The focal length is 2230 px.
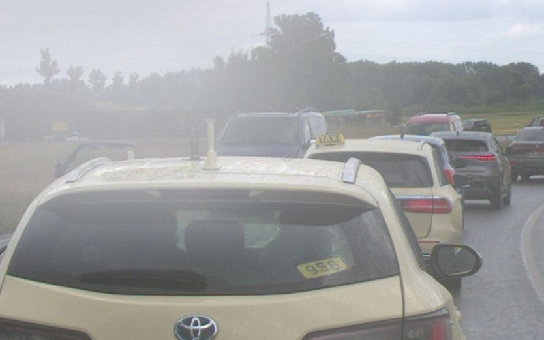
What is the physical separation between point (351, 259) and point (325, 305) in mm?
473

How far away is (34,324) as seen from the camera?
6549mm

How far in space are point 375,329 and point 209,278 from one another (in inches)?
24.4

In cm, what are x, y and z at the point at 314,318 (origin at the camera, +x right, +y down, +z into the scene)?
(12, 43, 645)

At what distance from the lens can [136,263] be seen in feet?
23.8

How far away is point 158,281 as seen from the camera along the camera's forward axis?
267 inches

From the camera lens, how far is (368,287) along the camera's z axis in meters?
6.65

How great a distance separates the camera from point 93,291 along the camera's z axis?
676 centimetres

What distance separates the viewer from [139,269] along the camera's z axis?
7403 millimetres

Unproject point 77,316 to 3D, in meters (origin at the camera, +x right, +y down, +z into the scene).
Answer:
(-0.56, 0.42, 6.49)

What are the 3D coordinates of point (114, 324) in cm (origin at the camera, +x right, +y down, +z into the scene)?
(-45, 44, 647)

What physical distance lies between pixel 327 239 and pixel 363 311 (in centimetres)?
61

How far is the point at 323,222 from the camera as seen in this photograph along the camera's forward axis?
6.82 meters

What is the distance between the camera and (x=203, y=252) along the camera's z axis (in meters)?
7.32

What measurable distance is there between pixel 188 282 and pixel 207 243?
216 mm

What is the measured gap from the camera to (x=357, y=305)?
654cm
